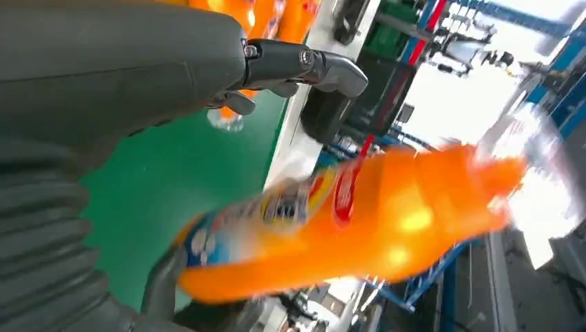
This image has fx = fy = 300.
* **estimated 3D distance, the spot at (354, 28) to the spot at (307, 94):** 25.6 centimetres
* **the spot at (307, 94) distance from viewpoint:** 100.6 centimetres
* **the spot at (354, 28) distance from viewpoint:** 95.0 centimetres
